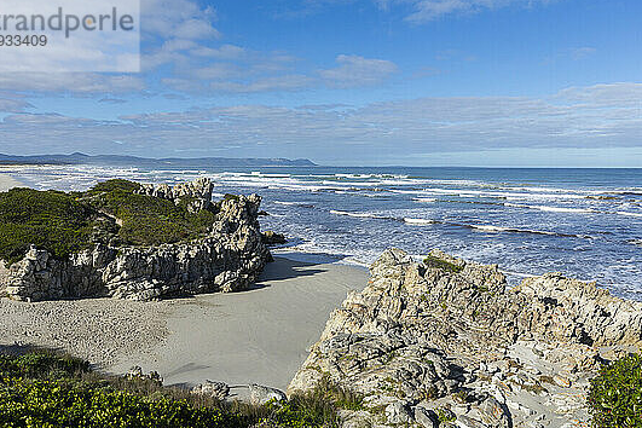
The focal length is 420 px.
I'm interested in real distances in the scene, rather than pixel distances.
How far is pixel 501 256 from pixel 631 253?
8.34m

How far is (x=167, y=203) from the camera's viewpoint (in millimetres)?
25574

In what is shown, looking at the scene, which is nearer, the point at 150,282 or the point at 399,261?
the point at 399,261

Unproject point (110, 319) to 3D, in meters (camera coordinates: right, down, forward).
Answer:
(-7.10, 3.58, 13.99)

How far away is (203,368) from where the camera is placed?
11292mm

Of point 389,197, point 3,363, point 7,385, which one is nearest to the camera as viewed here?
point 7,385

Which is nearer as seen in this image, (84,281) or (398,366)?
(398,366)

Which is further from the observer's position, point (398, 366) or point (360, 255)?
point (360, 255)

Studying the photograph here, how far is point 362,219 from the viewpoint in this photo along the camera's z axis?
39.6 metres

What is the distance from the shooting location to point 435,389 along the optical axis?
26.3 ft

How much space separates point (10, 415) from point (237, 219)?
18617 mm

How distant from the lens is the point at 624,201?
184ft

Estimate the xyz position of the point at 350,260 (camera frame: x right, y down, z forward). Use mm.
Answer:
(1638, 2648, 23549)

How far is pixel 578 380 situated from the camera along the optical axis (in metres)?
8.27

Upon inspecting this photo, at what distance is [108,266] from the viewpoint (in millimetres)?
16297

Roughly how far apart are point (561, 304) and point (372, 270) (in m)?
5.53

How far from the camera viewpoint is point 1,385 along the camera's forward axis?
6748 millimetres

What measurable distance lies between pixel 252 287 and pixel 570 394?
44.0 feet

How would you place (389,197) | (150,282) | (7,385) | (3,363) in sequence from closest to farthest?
(7,385) < (3,363) < (150,282) < (389,197)

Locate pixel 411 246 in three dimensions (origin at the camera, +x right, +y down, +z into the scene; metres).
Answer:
(5.93, 2.12, 27.32)

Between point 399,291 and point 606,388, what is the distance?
22.3 ft

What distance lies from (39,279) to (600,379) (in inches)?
661

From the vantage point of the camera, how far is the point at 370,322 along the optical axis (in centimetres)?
1110
